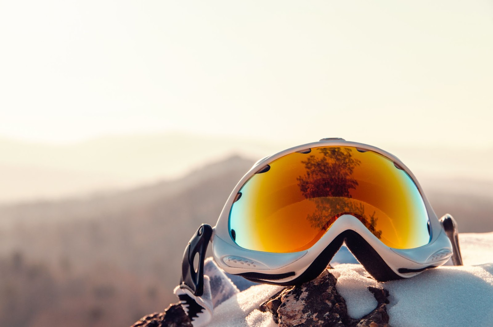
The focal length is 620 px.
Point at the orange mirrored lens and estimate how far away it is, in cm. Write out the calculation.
Location: (325, 198)
Edges: (232, 206), (420, 195)
Span in the image = √((420 − 232)² + (206 − 195)²) = 188 px
Real span ≈ 14.1 cm
Depth = focal length × real span / span in the image = 620 × 14.1 / 188 = 46.5 cm
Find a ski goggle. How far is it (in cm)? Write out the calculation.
Location: (323, 218)
Edges: (194, 234), (451, 216)
Span in the image = √((451 − 194)² + (234 − 216)²) = 258 px
Real span ≈ 19.1 cm
Depth = focal length × real span / span in the image = 620 × 19.1 / 258 = 45.9 cm
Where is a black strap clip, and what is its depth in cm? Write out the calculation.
Location: (189, 257)
Edges: (189, 290), (203, 223)
Span in the image = √((203 − 189)² + (290 − 223)²) = 68 px
Real span ≈ 5.3 cm
Depth = focal length × real span / span in the image = 620 × 5.3 / 68 = 48.3 cm
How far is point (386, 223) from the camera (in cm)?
46.3
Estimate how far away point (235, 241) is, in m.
0.464
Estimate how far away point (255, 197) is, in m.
0.472
